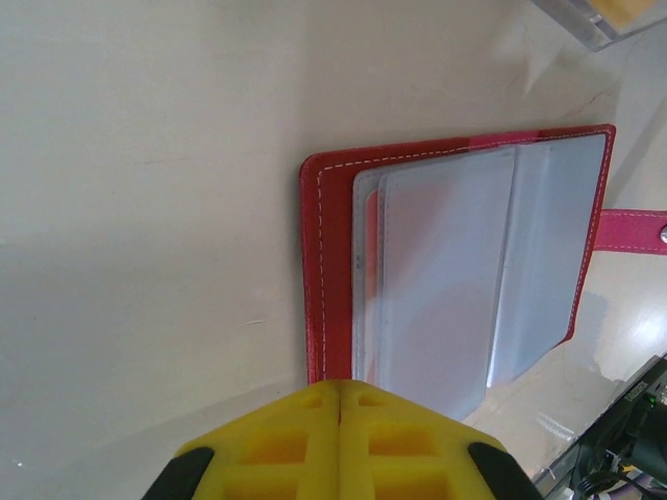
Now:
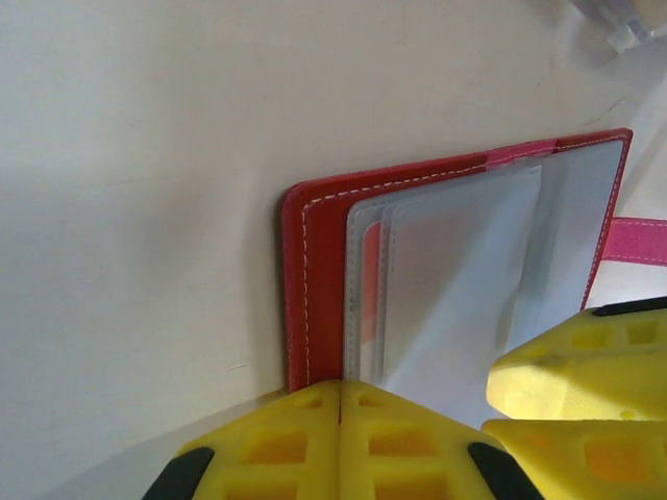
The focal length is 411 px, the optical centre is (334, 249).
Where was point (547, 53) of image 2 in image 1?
[519, 52]
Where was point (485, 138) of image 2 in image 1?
[465, 127]
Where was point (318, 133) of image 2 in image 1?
[314, 122]
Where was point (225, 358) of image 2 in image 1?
[244, 313]
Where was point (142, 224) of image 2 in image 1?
[176, 194]
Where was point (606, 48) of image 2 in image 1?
[578, 45]
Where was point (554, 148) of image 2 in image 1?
[537, 138]
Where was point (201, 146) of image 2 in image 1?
[220, 132]
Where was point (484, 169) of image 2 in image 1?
[467, 151]
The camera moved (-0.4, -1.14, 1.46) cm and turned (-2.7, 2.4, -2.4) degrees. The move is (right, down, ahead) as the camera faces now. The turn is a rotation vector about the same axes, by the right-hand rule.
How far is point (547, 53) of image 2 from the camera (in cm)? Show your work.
Match in image 1: (519, 52)
Lens distortion: small
Corrected for the turn = (519, 52) rotated by (2.7, -2.4, 2.4) degrees = (511, 39)
Shift in x = 511 - 547 = -36 px
Pixels from centre = 511 - 334 = 177 px
Depth = (focal length × move right - pixels from centre × move ahead) / shift = (411 × (-0.4) - 177 × 1.46) / (-36) = (-164.4 - 258.42) / (-36) = -422.82 / (-36) = 11.7 cm
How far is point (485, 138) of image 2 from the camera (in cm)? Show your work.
Match in image 1: (465, 127)
Lens distortion: small
Corrected for the turn = (465, 127) rotated by (2.7, -2.4, 2.4) degrees = (453, 113)
Shift in x = 453 - 485 = -32 px
Pixels from centre = 453 - 334 = 119 px
Depth = (focal length × move right - pixels from centre × move ahead) / shift = (411 × (-0.4) - 119 × 1.46) / (-32) = (-164.4 - 173.74) / (-32) = -338.14 / (-32) = 10.6 cm
